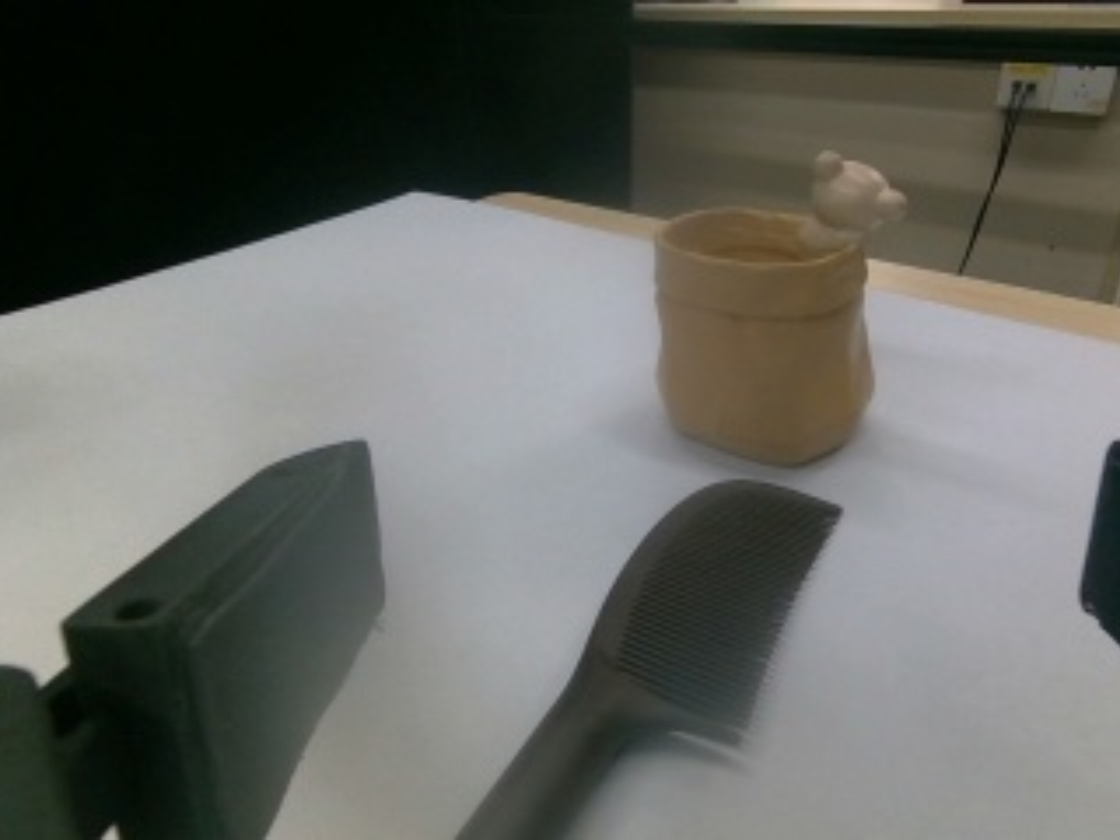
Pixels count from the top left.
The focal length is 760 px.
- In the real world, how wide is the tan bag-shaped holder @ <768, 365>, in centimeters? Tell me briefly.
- The breadth of the tan bag-shaped holder @ <768, 365> is about 7.4 cm.
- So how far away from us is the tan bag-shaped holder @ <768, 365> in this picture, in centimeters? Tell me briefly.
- The distance between the lens and the tan bag-shaped holder @ <768, 365> is 26.4 cm.
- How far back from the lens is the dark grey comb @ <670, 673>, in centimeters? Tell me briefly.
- The estimated depth of the dark grey comb @ <670, 673> from the camera is 20.1 cm.
